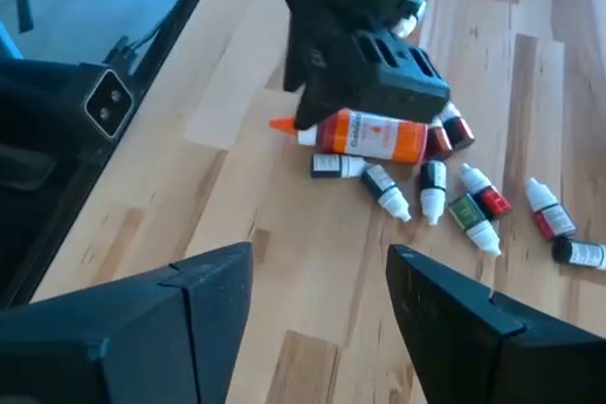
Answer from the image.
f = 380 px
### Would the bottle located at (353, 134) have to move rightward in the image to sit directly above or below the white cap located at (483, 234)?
Yes

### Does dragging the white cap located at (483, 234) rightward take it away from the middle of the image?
Yes

